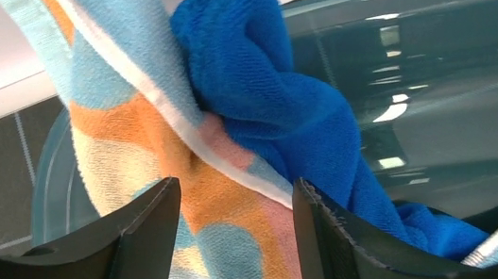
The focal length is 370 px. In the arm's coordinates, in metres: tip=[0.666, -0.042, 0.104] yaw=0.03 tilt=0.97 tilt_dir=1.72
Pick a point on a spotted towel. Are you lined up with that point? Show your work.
Spotted towel: at (221, 246)
Where the gripper would land if lowered straight down: (238, 185)
Error right in the picture ~ -0.010 m
Error up in the picture ~ -0.027 m
Picture right, in the arm's axes = (cos(yaw), sin(yaw)) = (cos(0.03), sin(0.03)) = (1.000, 0.030)
Picture up, in the arm's axes = (-sin(yaw), cos(yaw)) = (-0.030, 1.000)
Move = error right * picture right + error up * picture up = -0.010 * (1.000, 0.030) + (-0.027) * (-0.030, 1.000) = (-0.009, -0.027) m
New position = tip + move = (0.666, -0.042) + (-0.009, -0.027) = (0.657, -0.069) m
Distance to move = sqrt((-0.009)**2 + (-0.027)**2) = 0.028 m
Lined up (within 0.02 m)? 0.028 >= 0.02, so no
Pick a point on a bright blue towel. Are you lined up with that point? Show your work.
Bright blue towel: at (259, 76)
Where the gripper would land if lowered straight down: (238, 185)
Error right in the picture ~ 0.013 m
Error up in the picture ~ 0.038 m
Picture right, in the arm's axes = (cos(yaw), sin(yaw)) = (cos(0.03), sin(0.03)) = (1.000, 0.030)
Picture up, in the arm's axes = (-sin(yaw), cos(yaw)) = (-0.030, 1.000)
Move = error right * picture right + error up * picture up = 0.013 * (1.000, 0.030) + 0.038 * (-0.030, 1.000) = (0.012, 0.038) m
New position = tip + move = (0.666, -0.042) + (0.012, 0.038) = (0.678, -0.004) m
Distance to move = sqrt(0.012**2 + 0.038**2) = 0.040 m
Lined up (within 0.02 m)? 0.040 >= 0.02, so no
